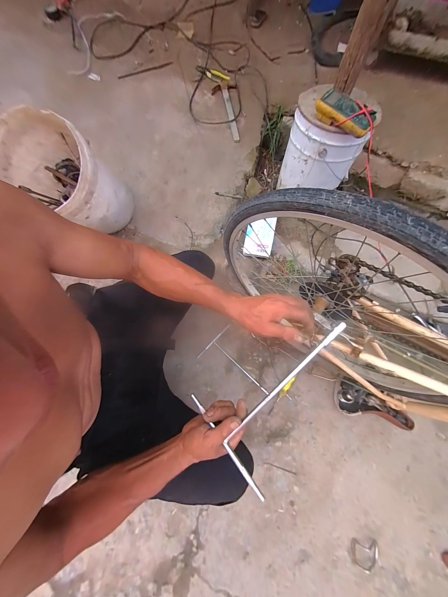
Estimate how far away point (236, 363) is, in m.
0.802
